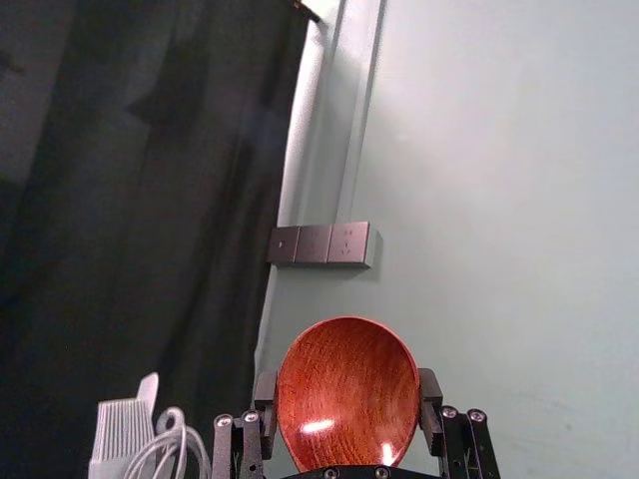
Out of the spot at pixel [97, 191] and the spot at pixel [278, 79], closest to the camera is the spot at pixel [97, 191].
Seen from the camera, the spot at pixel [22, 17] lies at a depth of 67.0cm.
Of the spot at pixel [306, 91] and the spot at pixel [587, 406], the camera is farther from the spot at pixel [306, 91].
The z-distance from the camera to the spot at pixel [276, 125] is 101.2cm.
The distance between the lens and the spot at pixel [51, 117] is 68.6cm.
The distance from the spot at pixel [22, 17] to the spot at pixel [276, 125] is 53.2cm.
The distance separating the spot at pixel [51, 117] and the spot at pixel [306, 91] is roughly 61.4cm.
